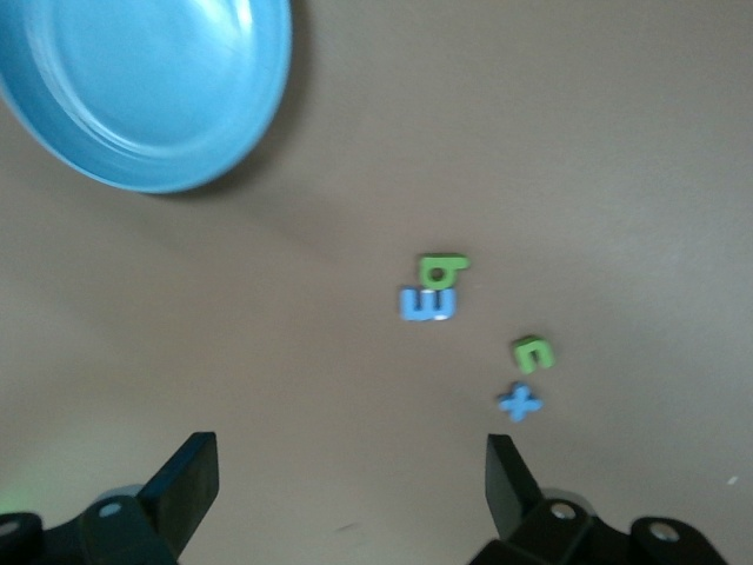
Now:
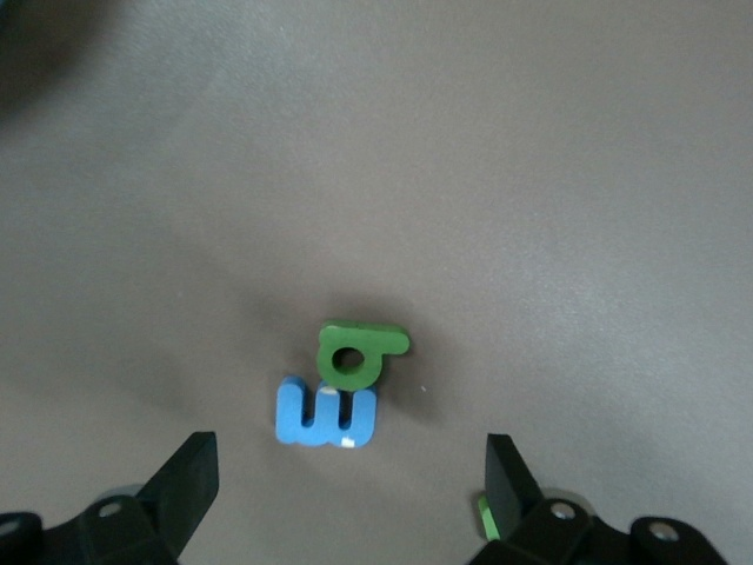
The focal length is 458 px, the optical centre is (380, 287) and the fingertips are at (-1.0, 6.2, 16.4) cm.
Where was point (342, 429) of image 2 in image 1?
[437, 311]
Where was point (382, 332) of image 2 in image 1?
[455, 257]
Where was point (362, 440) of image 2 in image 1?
[449, 315]
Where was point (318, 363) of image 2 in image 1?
[420, 277]
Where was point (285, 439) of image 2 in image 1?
[406, 319]
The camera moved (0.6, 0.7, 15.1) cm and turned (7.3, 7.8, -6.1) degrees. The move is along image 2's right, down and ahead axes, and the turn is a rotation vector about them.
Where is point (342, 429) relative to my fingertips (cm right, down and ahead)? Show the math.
Match in image 1: (437, 311)
Lens distortion: small
With the camera's turn undone = (437, 311) rotated by (-7.3, -7.8, 6.1) degrees = (369, 372)
Parallax in y = 372 - 429 = -57 px
Pixels from centre = 372 - 287 = 85 px
Depth = (focal length × move down - pixels from centre × move ahead) / parallax = (458 × 0.7 - 85 × 15.1) / (-57) = (320.6 - 1283.5) / (-57) = -962.9 / (-57) = 16.9 cm
Right of the camera = (x - centre x) × depth / focal length = (342 - 380) × 16.9 / 458 = -1.4 cm
Down from the camera = (y - centre y) × depth / focal length = (429 - 287) × 16.9 / 458 = 5.2 cm
Offset = (right, down, depth) - fingertips = (-1.4, 5.2, 16.9) - (-1.0, 6.2, 16.4) = (-0.4, -1.0, 0.5) cm
Would the fingertips close on that exact spot? yes
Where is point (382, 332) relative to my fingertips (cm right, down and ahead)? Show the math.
Match in image 1: (455, 257)
Lens distortion: small, but the point shifts too little to triangulate reliably
Estimated depth ≈ 16.2 cm
Right of the camera = (x - centre x) × depth / focal length = (382 - 380) × 16.2 / 458 = 0.1 cm
Down from the camera = (y - centre y) × depth / focal length = (332 - 287) × 16.2 / 458 = 1.6 cm
Offset = (right, down, depth) - fingertips = (0.1, 1.6, 16.2) - (-1.0, 6.2, 16.4) = (1.1, -4.6, -0.2) cm
Would the fingertips close on that exact spot? no
